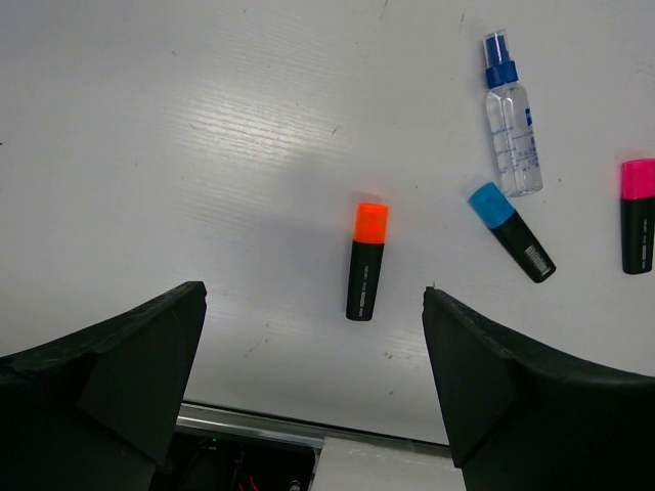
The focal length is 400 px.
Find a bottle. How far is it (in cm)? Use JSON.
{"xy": [508, 107], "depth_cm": 31.8}
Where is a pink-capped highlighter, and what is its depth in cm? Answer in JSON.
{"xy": [638, 173], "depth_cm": 34.8}
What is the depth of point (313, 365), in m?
0.38
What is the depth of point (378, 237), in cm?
34.5
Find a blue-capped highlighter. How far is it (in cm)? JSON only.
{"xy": [496, 212], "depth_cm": 34.6}
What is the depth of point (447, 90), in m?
0.34
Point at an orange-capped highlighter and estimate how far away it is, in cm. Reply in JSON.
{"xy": [372, 215], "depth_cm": 34.1}
